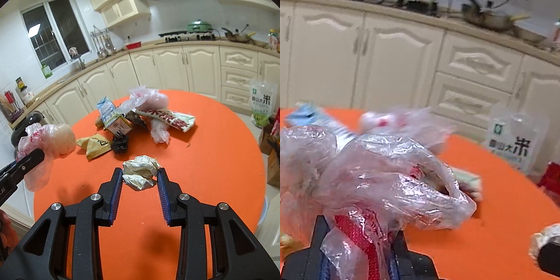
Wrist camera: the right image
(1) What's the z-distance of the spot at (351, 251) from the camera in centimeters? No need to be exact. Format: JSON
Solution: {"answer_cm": 9}
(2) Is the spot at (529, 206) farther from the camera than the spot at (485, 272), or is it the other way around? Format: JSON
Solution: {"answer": "spot at (529, 206)"}
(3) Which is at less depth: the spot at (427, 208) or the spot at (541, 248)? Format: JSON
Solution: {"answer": "spot at (427, 208)"}
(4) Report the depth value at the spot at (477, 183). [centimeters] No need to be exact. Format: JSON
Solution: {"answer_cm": 35}
